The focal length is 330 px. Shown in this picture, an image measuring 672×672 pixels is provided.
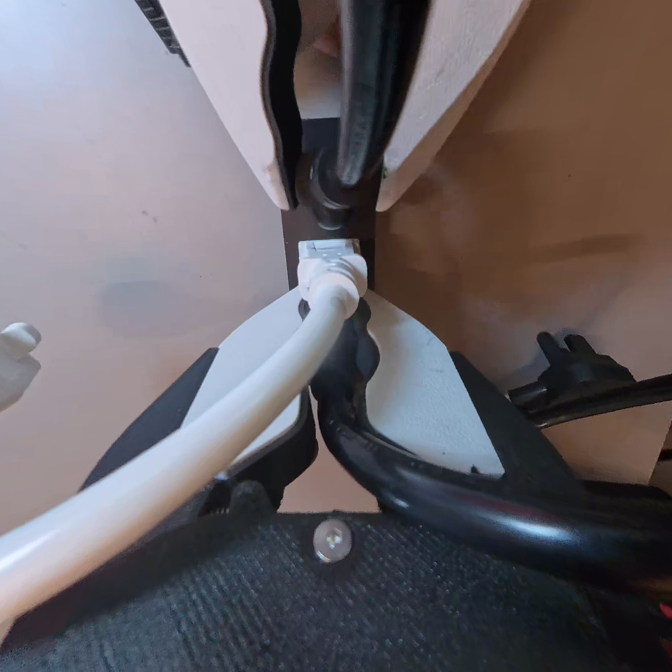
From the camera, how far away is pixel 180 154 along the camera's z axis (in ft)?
0.448

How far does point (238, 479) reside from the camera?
6.5 centimetres

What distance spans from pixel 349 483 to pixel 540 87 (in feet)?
0.813

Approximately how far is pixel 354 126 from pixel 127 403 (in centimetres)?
19.4

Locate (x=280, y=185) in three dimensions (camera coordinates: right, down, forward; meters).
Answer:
(-0.015, -0.041, 0.084)

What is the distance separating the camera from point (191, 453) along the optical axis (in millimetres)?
54

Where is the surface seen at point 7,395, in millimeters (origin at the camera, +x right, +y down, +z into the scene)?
(-106, 18, 106)

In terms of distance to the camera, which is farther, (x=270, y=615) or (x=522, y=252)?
(x=522, y=252)

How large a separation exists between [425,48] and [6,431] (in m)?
0.267

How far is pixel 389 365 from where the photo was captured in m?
0.090

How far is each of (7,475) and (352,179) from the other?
0.270 meters

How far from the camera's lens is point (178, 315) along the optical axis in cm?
16.9

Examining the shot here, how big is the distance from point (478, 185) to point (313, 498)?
0.223m

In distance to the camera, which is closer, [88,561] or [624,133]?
[88,561]

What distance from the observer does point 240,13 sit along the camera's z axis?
0.056 metres

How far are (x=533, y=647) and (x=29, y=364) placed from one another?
15.9 cm

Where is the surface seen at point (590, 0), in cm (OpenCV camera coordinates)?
(10.4, -13.8, 12.5)

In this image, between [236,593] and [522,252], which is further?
[522,252]

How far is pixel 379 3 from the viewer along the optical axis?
4.9 cm

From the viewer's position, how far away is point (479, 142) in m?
0.145

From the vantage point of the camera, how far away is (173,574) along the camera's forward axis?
4.8cm
